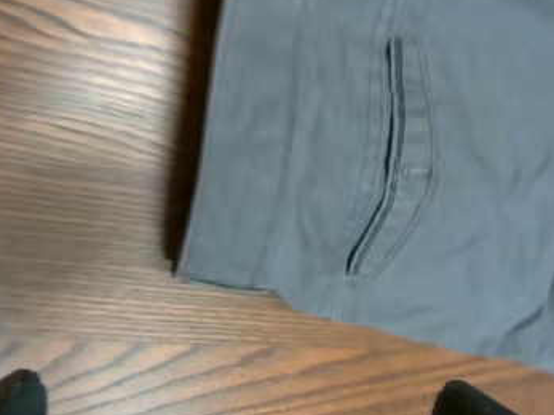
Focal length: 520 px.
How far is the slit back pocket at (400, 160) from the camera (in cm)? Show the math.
Physical size ≈ 13.2 cm
Opposite edges: (381, 269), (420, 51)
Size in the image = sqrt((420 - 381)^2 + (269 - 51)^2) = 221 px
Distance from the camera = focal length * physical size / size in the image = 520 * 13.2 / 221 = 31.1 cm
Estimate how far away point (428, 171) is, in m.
0.32
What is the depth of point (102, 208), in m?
0.26
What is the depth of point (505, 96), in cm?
32.8
